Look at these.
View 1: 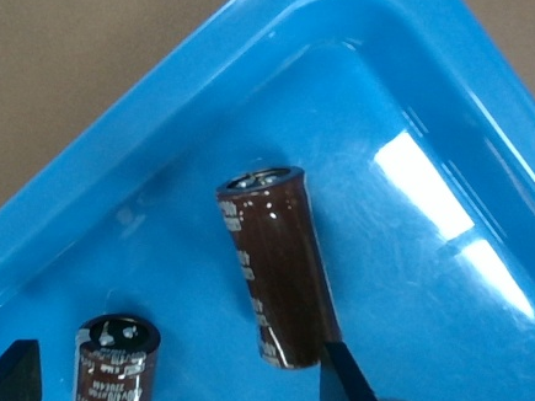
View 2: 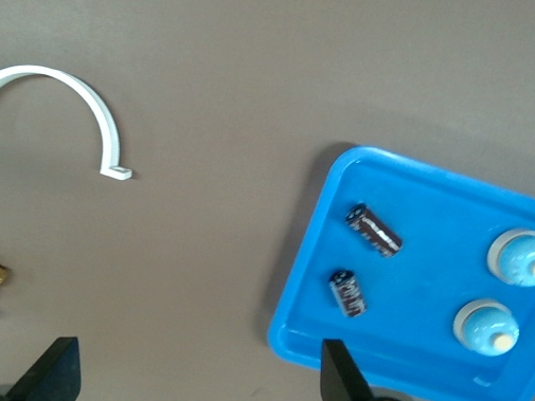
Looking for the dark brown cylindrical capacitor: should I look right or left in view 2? right
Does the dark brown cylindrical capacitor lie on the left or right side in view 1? left
